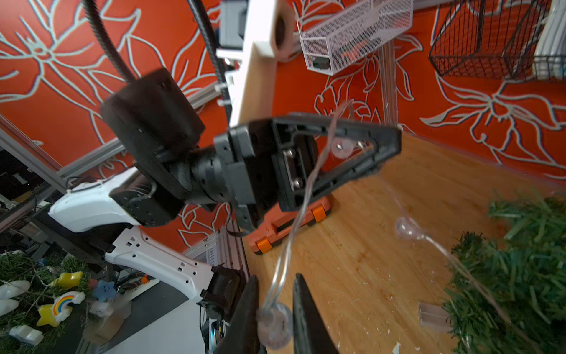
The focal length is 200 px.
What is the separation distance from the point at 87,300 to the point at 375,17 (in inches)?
40.01

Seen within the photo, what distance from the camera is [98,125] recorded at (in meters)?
0.519

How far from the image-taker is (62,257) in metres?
0.559

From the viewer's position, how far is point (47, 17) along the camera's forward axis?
0.413 meters

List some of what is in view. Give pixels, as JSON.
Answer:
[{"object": "clear bulb", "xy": [274, 319]}]

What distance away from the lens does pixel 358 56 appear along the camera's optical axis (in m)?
0.514

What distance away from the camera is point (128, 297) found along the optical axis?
0.690m

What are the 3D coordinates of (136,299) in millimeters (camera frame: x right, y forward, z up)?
(-483, 678, -405)

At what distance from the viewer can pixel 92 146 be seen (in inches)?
21.03

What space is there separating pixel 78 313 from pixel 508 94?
117.3 centimetres

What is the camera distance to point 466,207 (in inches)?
18.75

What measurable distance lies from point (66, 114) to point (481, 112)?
1.067 metres

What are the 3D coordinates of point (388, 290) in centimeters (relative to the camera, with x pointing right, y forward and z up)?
(23.5, 41.7, -23.1)

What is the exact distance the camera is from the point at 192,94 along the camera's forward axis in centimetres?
55.5

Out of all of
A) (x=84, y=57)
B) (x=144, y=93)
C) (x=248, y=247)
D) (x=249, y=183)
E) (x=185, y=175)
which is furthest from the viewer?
(x=248, y=247)

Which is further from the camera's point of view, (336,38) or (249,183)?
(336,38)

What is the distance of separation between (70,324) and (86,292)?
2.76 inches

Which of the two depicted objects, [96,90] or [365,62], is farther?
[365,62]
